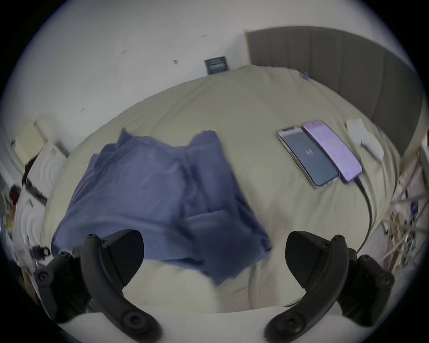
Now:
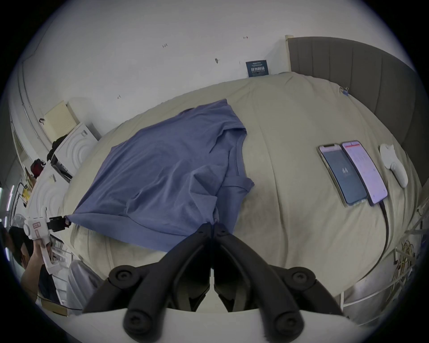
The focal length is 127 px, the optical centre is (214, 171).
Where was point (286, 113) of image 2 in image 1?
[242, 105]
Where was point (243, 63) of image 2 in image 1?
[202, 62]
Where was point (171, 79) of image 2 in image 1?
[131, 86]
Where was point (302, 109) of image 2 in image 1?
[259, 99]
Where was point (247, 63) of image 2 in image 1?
[206, 61]
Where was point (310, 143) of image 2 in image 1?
[268, 130]
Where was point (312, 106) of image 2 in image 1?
[270, 95]
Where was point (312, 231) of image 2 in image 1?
[279, 219]
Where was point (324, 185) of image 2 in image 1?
[287, 170]
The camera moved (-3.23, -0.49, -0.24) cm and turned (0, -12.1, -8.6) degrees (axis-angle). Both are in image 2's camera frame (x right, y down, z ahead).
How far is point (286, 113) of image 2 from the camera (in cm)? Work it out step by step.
Same point in image 1: (242, 105)
Lens distortion: too large to triangulate
Depth ≈ 31.4 cm
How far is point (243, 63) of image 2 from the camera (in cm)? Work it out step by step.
Same point in image 1: (202, 62)
Lens distortion: too large to triangulate
Depth ≈ 77.2 cm
